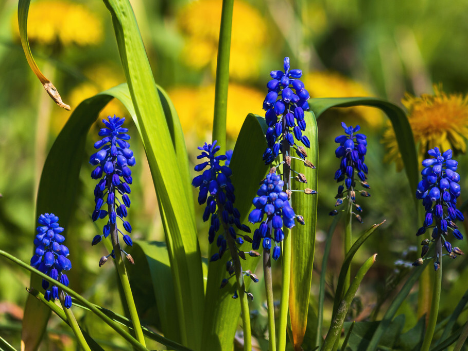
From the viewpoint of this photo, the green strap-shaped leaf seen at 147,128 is 0.320 meters away.
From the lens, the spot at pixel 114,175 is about 0.301 meters away.
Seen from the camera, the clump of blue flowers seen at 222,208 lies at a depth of 0.302 meters.
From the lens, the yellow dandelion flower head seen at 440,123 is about 0.369 meters away.
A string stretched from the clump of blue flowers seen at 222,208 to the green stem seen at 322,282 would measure 0.065 meters.
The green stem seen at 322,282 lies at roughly 0.342 meters from the camera.
